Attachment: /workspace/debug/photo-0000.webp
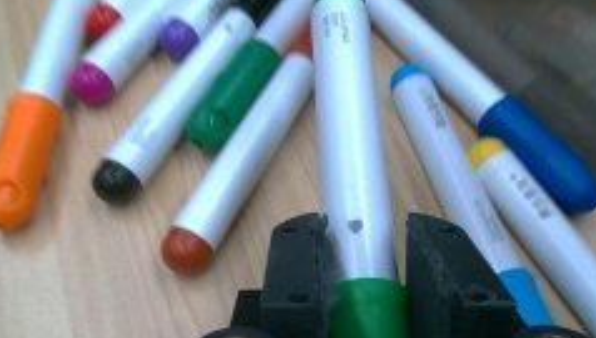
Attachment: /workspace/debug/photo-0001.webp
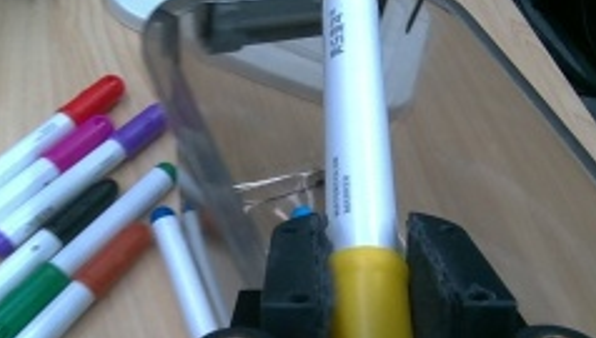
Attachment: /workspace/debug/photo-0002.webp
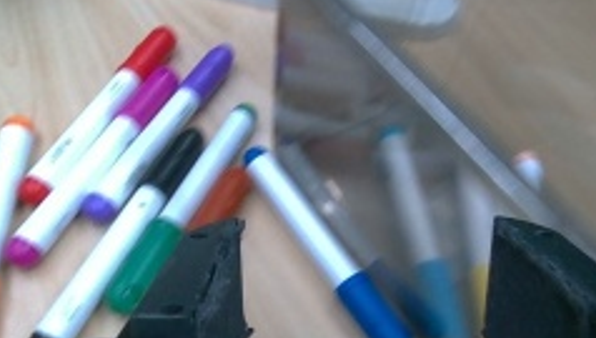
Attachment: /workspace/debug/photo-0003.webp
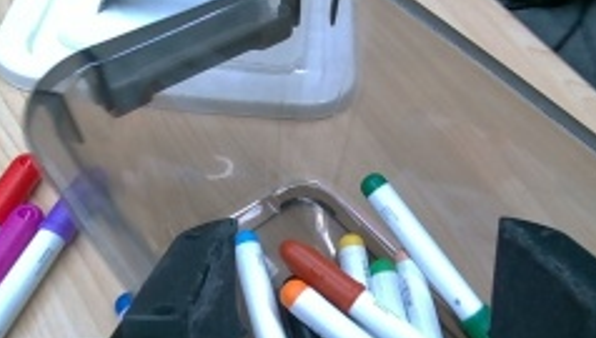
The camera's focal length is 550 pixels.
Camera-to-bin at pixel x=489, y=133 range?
24.2cm
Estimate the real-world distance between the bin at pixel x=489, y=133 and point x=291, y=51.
10.0cm
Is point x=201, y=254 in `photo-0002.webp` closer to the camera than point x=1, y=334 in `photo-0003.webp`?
yes
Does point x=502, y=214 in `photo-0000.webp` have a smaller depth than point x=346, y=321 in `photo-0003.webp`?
yes
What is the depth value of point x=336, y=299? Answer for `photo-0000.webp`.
9.3cm
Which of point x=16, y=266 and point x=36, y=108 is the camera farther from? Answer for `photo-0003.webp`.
point x=16, y=266
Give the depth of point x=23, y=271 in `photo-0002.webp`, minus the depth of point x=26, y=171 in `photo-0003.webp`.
-6.1cm
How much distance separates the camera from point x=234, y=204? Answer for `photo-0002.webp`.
27.1cm
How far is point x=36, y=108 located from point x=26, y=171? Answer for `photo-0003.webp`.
13.8cm
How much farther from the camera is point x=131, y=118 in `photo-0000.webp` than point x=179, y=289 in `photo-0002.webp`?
12.7cm
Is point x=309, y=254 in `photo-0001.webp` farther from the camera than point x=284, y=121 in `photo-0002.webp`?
no
